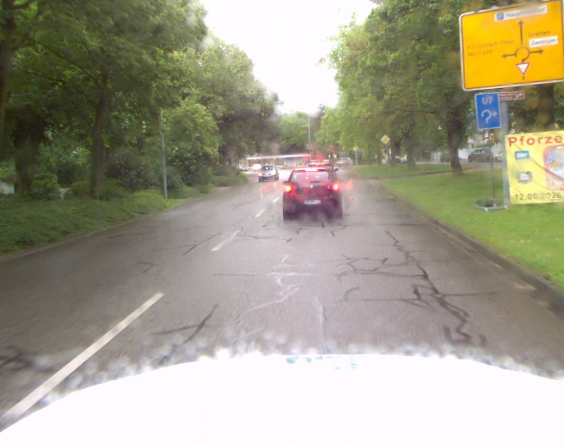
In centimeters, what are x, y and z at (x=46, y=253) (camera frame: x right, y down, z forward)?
(-492, 58, 1099)

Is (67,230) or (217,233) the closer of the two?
(217,233)

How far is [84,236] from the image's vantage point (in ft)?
45.7

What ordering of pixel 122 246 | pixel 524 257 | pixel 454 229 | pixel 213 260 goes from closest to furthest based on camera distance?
1. pixel 524 257
2. pixel 213 260
3. pixel 454 229
4. pixel 122 246

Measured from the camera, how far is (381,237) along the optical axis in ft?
33.5

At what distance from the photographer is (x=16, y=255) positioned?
11092 mm

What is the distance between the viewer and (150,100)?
18.4 metres

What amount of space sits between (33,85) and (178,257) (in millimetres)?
12916

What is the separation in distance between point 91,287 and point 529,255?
5948mm

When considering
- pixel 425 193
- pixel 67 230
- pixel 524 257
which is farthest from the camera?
pixel 425 193

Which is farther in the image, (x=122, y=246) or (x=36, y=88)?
(x=36, y=88)

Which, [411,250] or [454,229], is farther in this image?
[454,229]

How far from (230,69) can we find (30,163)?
19.9 metres

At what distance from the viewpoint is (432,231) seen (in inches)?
422

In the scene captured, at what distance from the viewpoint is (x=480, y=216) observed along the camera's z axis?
36.7ft

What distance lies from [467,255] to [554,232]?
1483 mm

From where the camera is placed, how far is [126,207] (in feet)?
59.8

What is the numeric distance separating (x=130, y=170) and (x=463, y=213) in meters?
16.3

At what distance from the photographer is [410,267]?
289 inches

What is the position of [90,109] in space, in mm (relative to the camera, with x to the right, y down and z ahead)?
(-7043, -4194, 18591)

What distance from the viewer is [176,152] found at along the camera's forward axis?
28.9 metres

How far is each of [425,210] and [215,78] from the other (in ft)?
89.0

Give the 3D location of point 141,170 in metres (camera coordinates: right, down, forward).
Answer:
(-6.46, -2.48, 23.50)
